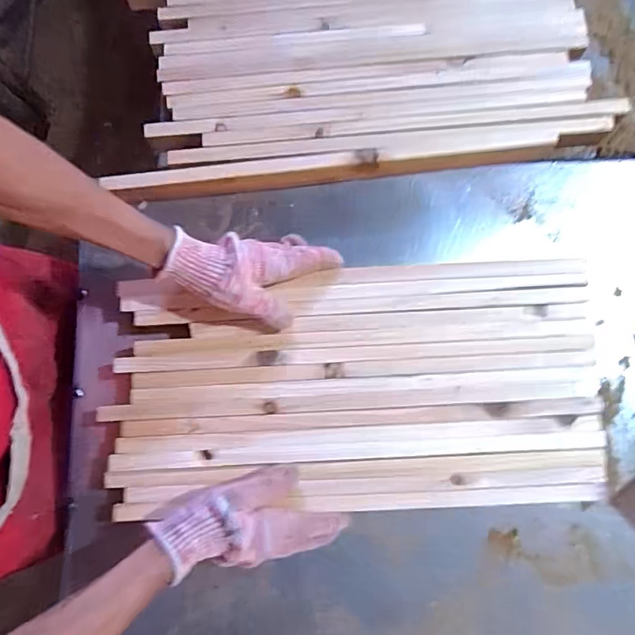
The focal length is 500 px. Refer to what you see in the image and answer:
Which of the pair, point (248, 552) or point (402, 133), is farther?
point (402, 133)

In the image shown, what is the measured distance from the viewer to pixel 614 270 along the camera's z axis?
1.866 feet

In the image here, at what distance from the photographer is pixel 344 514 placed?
498 millimetres

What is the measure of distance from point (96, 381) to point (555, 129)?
586 millimetres

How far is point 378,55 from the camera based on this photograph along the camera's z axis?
1.885 ft

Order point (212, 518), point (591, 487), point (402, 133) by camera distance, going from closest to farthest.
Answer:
point (212, 518)
point (591, 487)
point (402, 133)

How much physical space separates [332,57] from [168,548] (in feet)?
1.775

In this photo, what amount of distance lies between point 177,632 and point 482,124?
2.091 ft

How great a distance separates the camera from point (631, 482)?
0.545m

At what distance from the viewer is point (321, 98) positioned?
1.875 feet

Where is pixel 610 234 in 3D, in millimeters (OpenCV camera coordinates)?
(338, -95, 576)

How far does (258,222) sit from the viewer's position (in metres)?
0.582

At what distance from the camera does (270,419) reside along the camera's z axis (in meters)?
0.516

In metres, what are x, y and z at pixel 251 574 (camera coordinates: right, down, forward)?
(-0.069, 0.272, 0.528)

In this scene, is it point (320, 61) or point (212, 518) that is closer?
point (212, 518)

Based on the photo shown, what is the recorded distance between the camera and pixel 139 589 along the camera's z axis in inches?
15.66

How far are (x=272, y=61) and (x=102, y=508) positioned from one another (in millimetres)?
538

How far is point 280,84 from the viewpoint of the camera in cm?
57.4

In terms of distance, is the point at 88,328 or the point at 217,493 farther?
the point at 88,328

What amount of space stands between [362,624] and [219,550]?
0.184 metres

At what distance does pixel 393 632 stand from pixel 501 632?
114mm

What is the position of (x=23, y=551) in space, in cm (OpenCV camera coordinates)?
(-32.4, 25.8, 55.0)

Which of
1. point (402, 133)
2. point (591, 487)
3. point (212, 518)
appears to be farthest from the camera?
point (402, 133)
